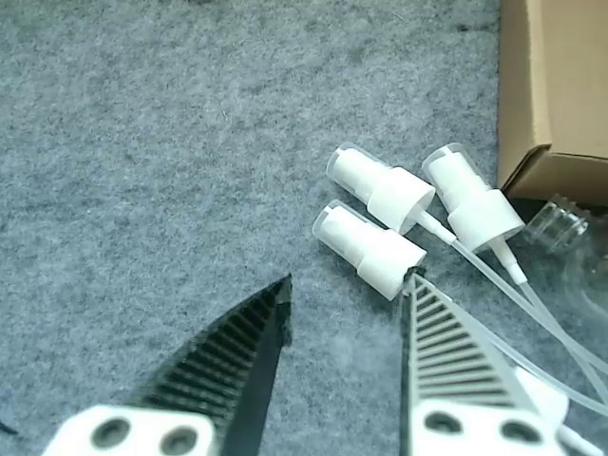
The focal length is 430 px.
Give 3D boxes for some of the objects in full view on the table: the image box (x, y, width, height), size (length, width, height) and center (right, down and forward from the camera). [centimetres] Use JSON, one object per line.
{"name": "white spray pump", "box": [313, 200, 114, 100], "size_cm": [4.2, 2.1, 2.1], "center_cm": [2.3, 0.8, 16.7]}

